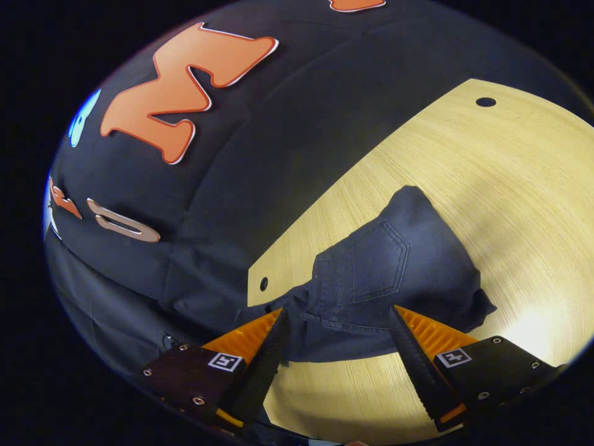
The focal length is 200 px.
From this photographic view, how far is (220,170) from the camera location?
1.412 feet

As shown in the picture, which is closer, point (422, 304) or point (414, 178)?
point (422, 304)

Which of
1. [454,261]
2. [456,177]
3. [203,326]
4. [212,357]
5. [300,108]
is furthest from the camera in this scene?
[203,326]

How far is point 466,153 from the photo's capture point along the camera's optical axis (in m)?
0.234

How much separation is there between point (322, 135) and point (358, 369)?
536 mm

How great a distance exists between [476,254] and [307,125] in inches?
16.42

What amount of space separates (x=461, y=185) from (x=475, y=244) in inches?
4.60

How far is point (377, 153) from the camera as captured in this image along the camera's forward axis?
44.8cm

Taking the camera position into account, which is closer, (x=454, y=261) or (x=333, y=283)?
(x=454, y=261)

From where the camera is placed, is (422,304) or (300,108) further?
(300,108)

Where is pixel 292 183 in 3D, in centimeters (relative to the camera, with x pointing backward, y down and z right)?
(-50.6, -11.7, -1.3)

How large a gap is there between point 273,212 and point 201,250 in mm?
314

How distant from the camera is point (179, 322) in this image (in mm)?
714

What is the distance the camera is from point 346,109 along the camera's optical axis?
369 mm

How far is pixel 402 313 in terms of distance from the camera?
0.377 ft

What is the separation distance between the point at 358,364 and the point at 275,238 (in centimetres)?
50.7

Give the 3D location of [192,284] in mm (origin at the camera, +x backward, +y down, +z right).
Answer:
(-739, 289, -464)

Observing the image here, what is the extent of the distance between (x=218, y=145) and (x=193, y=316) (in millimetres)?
845

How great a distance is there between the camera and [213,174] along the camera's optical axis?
17.03 inches

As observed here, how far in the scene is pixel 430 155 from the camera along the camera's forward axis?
30.6 cm

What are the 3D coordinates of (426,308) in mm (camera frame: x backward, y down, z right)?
(-161, 105, 134)

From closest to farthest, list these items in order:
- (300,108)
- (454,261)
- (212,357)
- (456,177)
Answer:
(212,357)
(454,261)
(456,177)
(300,108)

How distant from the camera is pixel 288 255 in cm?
59.1
